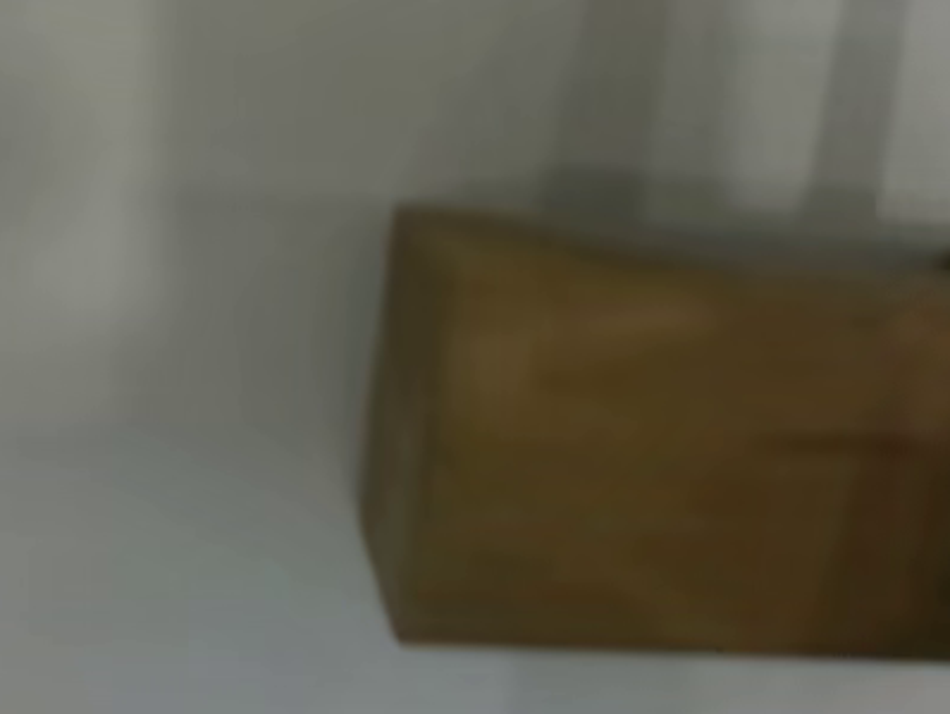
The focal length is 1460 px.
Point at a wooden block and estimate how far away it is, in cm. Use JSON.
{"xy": [633, 452], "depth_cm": 11.3}
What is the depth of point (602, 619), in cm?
11.7
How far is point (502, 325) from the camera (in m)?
0.11
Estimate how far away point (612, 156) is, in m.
0.14
